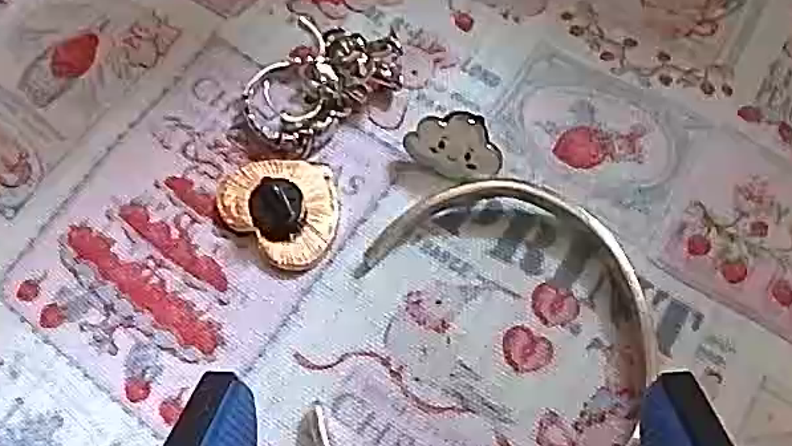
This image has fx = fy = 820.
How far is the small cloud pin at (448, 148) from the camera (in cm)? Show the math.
Actual span ≈ 1.7 cm
Edges: (408, 156), (493, 140)
Span in the image = sqrt((493 - 408)^2 + (156 - 140)^2) = 86 px
Depth = focal length * actual span / span in the image = 820 * 1.7 / 86 = 16.2 cm
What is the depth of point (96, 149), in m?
0.159
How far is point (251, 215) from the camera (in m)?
0.151
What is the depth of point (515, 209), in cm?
15.6
